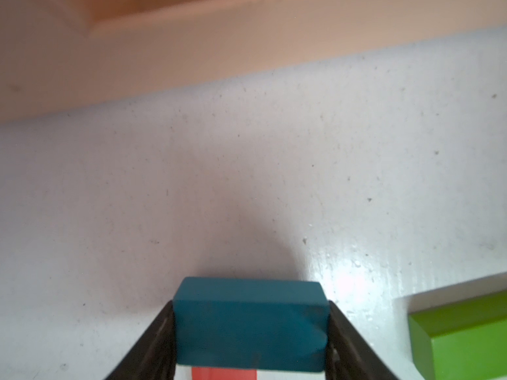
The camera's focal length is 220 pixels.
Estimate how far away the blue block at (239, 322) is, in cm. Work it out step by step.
Actual span ≈ 5.6 cm
Edges: (175, 320), (326, 327)
Span in pixels = sqrt((326 - 175)^2 + (327 - 320)^2) = 151 px
Distance = focal length * actual span / span in pixels = 220 * 5.6 / 151 = 8.2 cm
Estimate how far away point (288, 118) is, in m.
0.095
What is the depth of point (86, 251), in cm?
10.3
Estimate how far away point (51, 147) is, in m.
0.096
